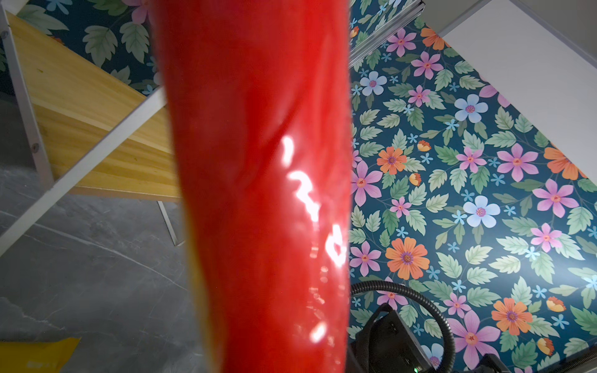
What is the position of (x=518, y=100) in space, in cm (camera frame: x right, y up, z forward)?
(69.6, 24.7, 62.2)

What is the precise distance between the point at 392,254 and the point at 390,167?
261 mm

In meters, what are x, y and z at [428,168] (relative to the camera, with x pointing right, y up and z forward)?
(0.447, 0.062, 0.655)

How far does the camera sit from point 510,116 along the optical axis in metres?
0.614

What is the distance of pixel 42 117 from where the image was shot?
0.585ft

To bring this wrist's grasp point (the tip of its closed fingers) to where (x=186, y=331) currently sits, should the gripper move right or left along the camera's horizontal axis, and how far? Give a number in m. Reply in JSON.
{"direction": "left", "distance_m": 0.034}

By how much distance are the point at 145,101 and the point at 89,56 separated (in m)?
0.372

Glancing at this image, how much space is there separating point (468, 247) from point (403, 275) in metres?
0.196

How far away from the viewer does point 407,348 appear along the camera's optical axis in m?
0.063

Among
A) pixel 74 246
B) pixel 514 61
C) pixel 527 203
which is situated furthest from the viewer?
pixel 514 61

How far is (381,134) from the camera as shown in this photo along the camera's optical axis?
0.706 meters

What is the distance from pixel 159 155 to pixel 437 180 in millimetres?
736

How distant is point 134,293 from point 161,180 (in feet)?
0.626

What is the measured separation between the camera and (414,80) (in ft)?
2.290

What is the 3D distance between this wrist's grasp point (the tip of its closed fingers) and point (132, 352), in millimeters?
326

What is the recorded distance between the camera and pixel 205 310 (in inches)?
3.76

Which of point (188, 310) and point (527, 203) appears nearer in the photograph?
point (188, 310)

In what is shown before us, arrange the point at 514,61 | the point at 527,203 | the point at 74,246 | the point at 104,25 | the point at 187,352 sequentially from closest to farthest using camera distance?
the point at 187,352 → the point at 74,246 → the point at 104,25 → the point at 527,203 → the point at 514,61

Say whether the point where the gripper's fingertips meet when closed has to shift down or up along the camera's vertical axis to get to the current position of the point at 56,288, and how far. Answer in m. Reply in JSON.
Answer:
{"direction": "down", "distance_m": 0.063}

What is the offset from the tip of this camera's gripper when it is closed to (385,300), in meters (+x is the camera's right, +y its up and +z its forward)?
(0.309, -0.274, 0.554)

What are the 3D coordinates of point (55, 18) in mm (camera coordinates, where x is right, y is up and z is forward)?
(-343, 239, 308)

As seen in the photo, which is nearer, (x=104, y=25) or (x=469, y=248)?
(x=104, y=25)

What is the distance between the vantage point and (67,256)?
0.920 ft

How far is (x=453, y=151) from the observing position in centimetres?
64.1

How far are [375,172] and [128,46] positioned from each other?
0.696 metres

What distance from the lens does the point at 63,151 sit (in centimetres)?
17.8

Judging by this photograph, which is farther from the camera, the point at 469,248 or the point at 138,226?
the point at 469,248
